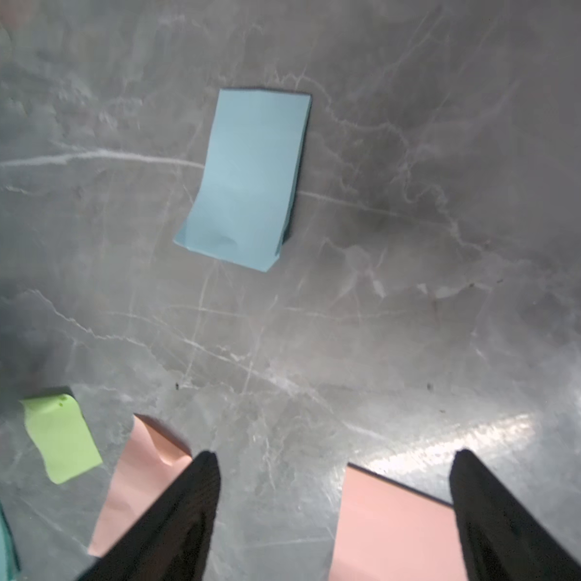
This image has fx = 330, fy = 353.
For the green note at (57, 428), the stationary target, which direction must the pink page at (396, 529) be moved horizontally in the image?
left
i need to know: does the blue page at (235, 224) go farther from the camera or closer to the camera when it's moved to the green note?
farther
Imagine the robot picked up the pink page at (396, 529) and placed it at the green note. Would it have moved the object closer to the camera or farther from the camera?
farther
For a robot that picked up the blue page at (235, 224), which way would it carry it to reach the pink page at (396, 529), left or right in the frame?
right
